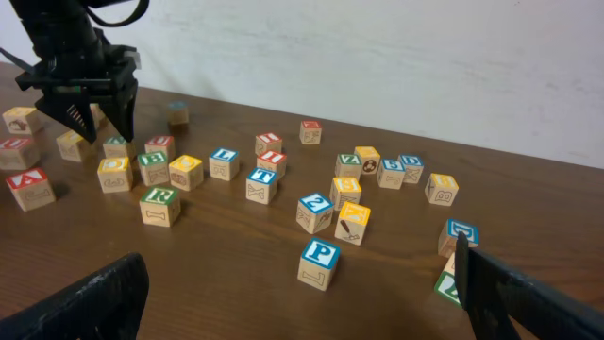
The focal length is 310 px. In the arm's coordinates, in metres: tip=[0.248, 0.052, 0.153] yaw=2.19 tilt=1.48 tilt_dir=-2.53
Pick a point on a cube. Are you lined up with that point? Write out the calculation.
Cube: pixel (315, 207)
Spot straight below the gripper: below the image
Gap right in the image ≈ 0.027 m
Gap up in the image ≈ 0.203 m
Image right, in the arm's axes = (cos(yaw), sin(yaw)) = (cos(2.19), sin(2.19)) = (-0.580, 0.814)
Image up, in the arm's axes = (-sin(yaw), cos(yaw)) = (-0.814, -0.580)
Move = gap right × image right + gap up × image up = 0.027 × (-0.580, 0.814) + 0.203 × (-0.814, -0.580) = (-0.181, -0.096) m
New position = tip + move = (0.248, 0.052) + (-0.181, -0.096) = (0.067, -0.044) m
Distance to move = √((-0.181)² + (-0.096)²) = 0.205 m
Lined up (within 0.02 m)? 0.205 ≥ 0.02, so no
